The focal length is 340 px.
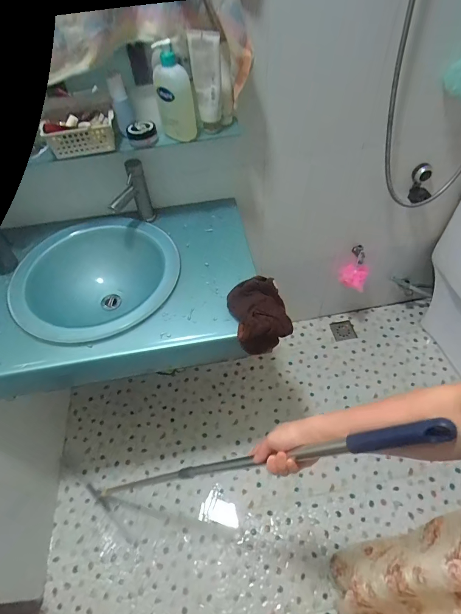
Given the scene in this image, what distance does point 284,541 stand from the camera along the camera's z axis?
1134 millimetres

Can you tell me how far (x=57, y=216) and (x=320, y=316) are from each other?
123.7 cm

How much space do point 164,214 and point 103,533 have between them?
43.56 inches

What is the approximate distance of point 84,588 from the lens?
108.5cm

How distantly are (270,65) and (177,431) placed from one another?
1.230m

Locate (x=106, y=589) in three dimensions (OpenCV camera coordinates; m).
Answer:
(-0.398, 0.903, 1.086)

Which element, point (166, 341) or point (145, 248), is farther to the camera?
point (145, 248)

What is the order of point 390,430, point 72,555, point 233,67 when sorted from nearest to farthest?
point 390,430, point 233,67, point 72,555

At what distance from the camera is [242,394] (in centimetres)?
145.2

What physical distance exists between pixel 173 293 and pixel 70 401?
35.28 inches

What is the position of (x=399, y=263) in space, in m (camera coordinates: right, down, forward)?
(0.752, -0.193, 1.508)

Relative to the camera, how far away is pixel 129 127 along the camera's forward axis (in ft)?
2.528

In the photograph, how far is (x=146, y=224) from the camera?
3.197ft

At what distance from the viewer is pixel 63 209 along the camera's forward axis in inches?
40.22

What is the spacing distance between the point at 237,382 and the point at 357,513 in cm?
64.4

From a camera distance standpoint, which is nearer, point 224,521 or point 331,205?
point 224,521

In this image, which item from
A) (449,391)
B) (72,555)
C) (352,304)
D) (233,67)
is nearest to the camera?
(449,391)

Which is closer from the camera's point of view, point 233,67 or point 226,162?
point 233,67

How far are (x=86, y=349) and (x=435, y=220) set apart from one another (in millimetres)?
1376

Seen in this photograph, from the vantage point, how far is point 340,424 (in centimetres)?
48.5

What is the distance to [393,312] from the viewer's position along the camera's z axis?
171.7 cm

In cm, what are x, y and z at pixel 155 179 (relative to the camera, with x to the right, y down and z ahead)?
(-24.3, -41.3, 109.7)

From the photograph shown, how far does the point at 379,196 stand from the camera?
3.965 ft
